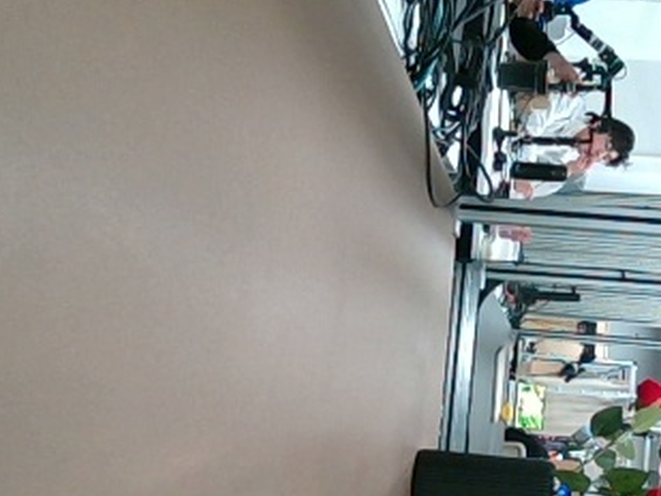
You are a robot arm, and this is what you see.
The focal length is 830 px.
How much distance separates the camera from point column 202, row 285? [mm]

approximately 420 millimetres

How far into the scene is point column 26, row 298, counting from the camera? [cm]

approximately 28.7 centimetres

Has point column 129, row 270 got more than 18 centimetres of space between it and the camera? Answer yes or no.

yes

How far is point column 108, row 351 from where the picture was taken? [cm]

approximately 33.8 centimetres

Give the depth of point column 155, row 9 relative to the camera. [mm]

approximately 360 millimetres

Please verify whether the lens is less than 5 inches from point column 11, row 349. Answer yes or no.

no

